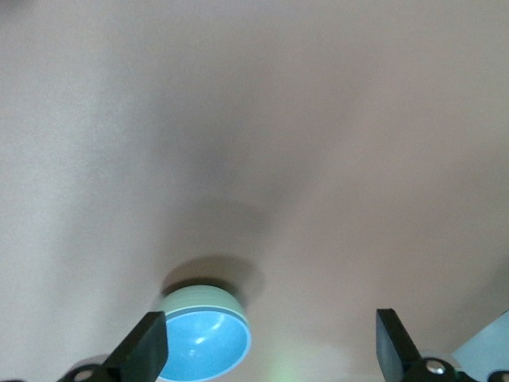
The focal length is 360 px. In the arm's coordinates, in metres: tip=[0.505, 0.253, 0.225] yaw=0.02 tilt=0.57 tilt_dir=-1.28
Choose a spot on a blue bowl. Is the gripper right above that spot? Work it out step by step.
Blue bowl: pixel (209, 337)
Spot straight below the gripper: (241, 102)
Gap right in the picture ≈ -0.080 m
Gap up in the picture ≈ -0.316 m
Picture right, in the arm's axes = (cos(yaw), sin(yaw)) = (cos(0.02), sin(0.02)) = (1.000, 0.020)
Picture up, in the arm's axes = (-sin(yaw), cos(yaw)) = (-0.020, 1.000)
Move = gap right * picture right + gap up * picture up = -0.080 * (1.000, 0.020) + (-0.316) * (-0.020, 1.000) = (-0.074, -0.318) m
Target = tip + move = (0.505, 0.253) + (-0.074, -0.318) = (0.431, -0.065) m
Length of the move = sqrt((-0.074)^2 + (-0.318)^2) = 0.326 m
Lined up (within 0.02 m)? 0.326 >= 0.02, so no
